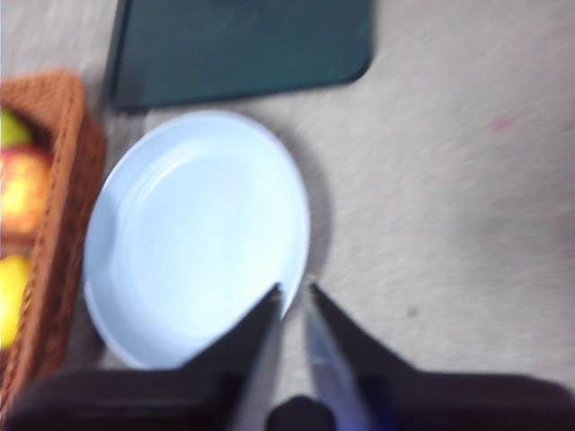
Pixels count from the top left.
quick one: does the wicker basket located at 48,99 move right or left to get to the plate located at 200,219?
right
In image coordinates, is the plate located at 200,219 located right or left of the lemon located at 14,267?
right
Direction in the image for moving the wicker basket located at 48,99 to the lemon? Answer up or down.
down
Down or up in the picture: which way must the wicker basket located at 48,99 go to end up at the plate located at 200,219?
down
